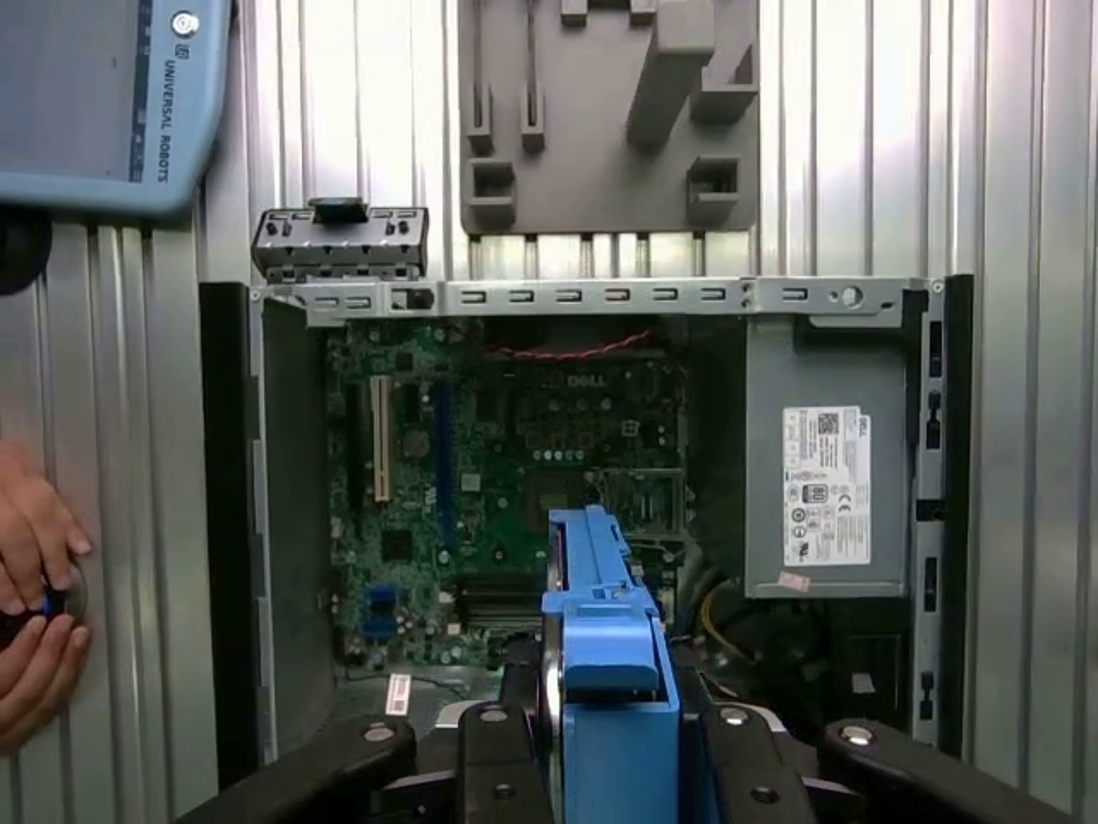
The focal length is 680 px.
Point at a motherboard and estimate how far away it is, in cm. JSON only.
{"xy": [464, 436], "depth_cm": 47.1}
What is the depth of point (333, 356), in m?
0.469
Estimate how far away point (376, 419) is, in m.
0.456
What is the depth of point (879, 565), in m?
0.329
